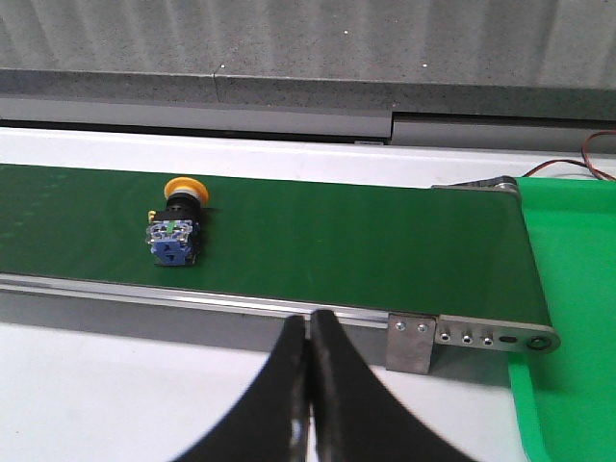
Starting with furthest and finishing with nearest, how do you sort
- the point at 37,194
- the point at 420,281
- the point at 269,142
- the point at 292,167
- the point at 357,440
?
the point at 269,142 → the point at 292,167 → the point at 37,194 → the point at 420,281 → the point at 357,440

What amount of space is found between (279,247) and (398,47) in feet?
1.278

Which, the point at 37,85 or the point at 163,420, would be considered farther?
the point at 37,85

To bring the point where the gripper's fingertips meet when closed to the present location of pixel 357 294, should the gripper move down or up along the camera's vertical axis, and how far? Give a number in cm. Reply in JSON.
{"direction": "down", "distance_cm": 2.4}

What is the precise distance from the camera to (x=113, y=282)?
37.6 centimetres

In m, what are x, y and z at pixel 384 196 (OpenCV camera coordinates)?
(0.074, -0.021, 0.441)

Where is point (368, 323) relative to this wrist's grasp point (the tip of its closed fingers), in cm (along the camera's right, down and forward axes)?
(4.4, 4.5, 23.4)

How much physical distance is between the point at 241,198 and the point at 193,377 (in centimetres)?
16.4

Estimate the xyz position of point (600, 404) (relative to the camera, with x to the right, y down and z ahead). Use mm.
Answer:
(217, 136, 352)

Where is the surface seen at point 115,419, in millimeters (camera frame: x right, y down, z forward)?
(-146, 154, 370)

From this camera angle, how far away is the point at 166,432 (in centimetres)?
36.0

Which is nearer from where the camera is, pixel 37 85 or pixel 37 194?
pixel 37 194

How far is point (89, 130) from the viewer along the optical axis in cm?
71.1

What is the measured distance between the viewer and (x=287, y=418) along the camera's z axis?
7.0 cm

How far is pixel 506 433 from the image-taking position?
0.344 m

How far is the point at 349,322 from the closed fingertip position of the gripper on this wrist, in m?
0.243

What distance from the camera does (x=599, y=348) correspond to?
1.271 feet

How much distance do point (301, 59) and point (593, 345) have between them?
46.5 cm

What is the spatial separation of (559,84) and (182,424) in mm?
528

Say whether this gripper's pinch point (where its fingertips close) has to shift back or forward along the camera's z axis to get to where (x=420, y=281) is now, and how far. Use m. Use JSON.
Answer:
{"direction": "forward", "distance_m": 0.245}

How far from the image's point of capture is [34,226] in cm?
43.1

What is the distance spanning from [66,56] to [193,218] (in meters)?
0.434

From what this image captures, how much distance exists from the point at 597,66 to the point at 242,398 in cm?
65.3

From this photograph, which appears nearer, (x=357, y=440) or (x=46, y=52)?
(x=357, y=440)

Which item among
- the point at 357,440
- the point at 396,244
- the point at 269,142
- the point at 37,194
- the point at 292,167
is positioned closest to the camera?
the point at 357,440

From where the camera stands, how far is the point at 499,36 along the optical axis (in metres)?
0.664

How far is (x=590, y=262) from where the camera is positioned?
46.1cm
